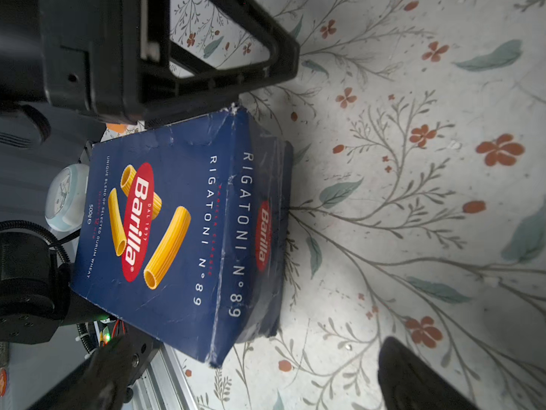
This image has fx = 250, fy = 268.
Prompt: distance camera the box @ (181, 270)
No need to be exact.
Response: 6 inches

